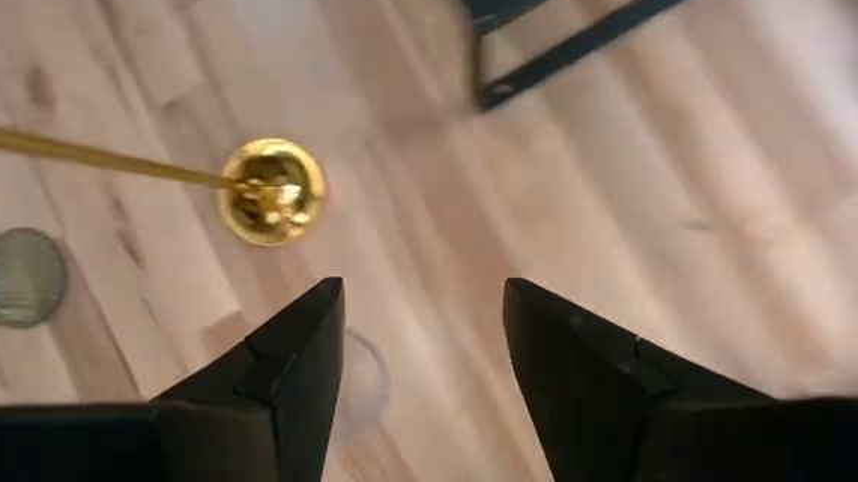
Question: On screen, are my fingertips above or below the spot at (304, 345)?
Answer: Above

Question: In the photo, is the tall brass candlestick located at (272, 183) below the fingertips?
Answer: No

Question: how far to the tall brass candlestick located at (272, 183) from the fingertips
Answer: Around 21.5 cm

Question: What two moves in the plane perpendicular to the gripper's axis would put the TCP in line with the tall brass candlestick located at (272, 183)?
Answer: Left by 8.3 cm, down by 3.4 cm

